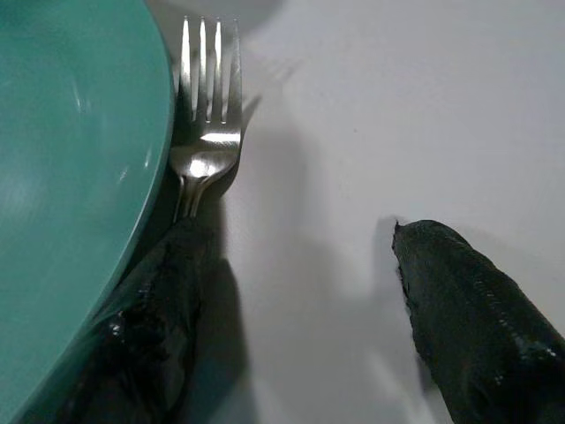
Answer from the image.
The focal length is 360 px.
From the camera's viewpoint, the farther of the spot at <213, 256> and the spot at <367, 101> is the spot at <367, 101>.
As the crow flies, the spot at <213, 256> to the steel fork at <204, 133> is 4.1 cm.
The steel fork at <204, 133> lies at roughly 11.7 cm from the camera.
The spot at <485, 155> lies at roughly 11.8 cm from the camera.
